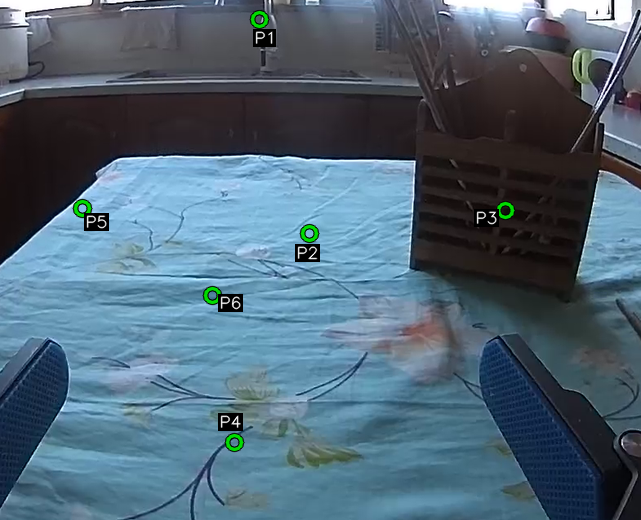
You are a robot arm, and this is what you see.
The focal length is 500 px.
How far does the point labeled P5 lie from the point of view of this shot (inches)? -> around 19.8 in
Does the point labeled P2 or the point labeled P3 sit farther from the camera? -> the point labeled P2
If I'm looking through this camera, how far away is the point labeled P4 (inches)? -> around 9.1 in
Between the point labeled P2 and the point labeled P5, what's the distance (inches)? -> around 9.8 in
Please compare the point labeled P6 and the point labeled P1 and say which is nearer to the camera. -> the point labeled P6
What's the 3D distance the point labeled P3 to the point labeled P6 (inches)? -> around 9.1 in
